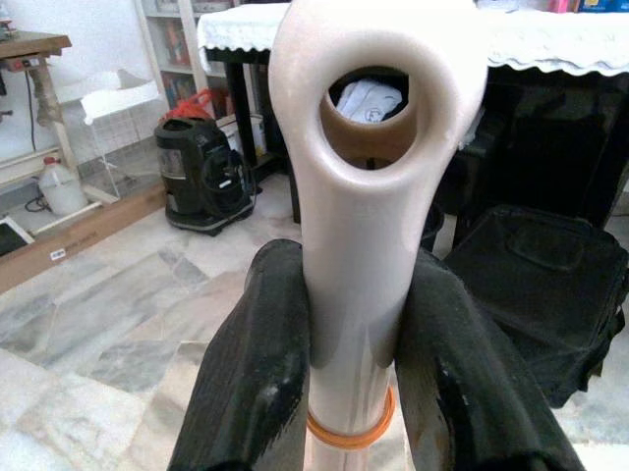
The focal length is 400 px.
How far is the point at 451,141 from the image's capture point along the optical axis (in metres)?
0.062

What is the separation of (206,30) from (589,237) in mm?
1331

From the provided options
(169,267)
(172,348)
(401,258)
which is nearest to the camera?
(401,258)

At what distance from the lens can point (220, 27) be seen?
132.7 centimetres

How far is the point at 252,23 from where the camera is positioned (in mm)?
1265

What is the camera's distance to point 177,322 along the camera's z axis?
1141 millimetres

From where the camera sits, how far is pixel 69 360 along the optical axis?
104.7 cm

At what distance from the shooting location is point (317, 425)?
9.9 centimetres

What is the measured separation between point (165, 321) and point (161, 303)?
0.255 ft

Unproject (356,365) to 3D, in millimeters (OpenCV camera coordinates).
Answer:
(7, 28, 84)

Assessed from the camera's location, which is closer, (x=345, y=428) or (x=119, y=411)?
(x=345, y=428)

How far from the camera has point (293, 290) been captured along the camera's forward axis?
0.072 meters

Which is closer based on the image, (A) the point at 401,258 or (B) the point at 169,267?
(A) the point at 401,258

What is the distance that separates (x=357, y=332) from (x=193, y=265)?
134.6cm

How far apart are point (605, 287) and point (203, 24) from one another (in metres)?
1.405

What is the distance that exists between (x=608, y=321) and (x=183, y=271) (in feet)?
3.820

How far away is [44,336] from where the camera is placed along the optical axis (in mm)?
1120

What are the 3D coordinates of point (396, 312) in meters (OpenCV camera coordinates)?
(0.014, 0.015, 0.076)

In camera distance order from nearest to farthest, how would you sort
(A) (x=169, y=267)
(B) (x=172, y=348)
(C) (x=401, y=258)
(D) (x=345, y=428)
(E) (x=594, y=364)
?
(C) (x=401, y=258), (D) (x=345, y=428), (E) (x=594, y=364), (B) (x=172, y=348), (A) (x=169, y=267)

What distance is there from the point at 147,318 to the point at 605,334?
44.93 inches

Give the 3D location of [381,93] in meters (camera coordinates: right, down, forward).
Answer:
(0.179, -0.419, 1.187)

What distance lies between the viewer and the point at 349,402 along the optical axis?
9.3 centimetres

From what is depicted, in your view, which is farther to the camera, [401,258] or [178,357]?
[178,357]
